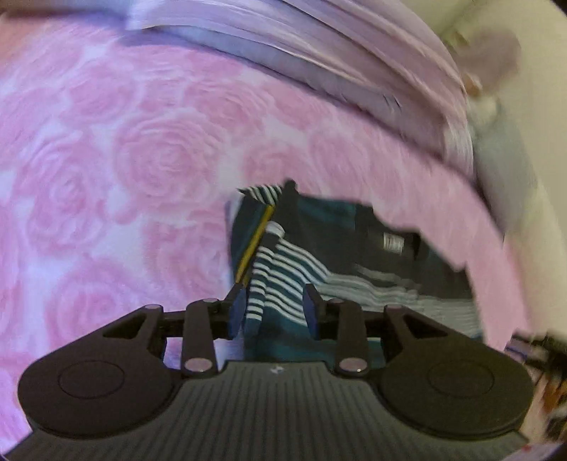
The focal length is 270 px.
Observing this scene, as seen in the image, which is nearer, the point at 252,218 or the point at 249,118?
the point at 252,218

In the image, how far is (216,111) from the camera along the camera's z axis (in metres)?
0.33

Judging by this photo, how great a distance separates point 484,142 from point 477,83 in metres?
0.85

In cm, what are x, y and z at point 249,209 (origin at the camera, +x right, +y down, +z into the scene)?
(-2.6, -1.6, 25.7)

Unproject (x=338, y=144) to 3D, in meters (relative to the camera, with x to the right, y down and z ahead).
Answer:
(0.105, -0.139, 0.429)

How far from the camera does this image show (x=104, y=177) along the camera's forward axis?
0.714 feet

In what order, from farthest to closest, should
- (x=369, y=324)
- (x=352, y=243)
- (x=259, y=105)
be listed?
1. (x=259, y=105)
2. (x=352, y=243)
3. (x=369, y=324)

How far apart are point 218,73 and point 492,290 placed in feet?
2.69

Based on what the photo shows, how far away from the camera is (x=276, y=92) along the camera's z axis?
0.41 metres

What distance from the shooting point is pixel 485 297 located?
1.624ft

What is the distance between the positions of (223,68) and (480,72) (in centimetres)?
169.7

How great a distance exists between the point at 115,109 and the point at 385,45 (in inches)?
18.04

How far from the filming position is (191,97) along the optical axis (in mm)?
317

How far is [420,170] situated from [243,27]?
49.8 centimetres

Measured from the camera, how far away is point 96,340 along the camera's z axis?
0.201 feet

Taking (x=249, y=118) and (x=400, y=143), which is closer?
(x=249, y=118)

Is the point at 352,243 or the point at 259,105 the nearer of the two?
the point at 352,243

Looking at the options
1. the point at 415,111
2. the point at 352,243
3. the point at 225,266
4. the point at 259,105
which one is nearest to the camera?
the point at 225,266

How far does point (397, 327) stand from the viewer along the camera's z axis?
0.254 feet

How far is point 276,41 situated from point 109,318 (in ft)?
1.50

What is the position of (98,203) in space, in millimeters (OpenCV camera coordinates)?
(-164, -21, 205)

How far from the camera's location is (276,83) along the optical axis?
1.379ft

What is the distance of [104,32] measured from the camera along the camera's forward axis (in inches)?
11.57
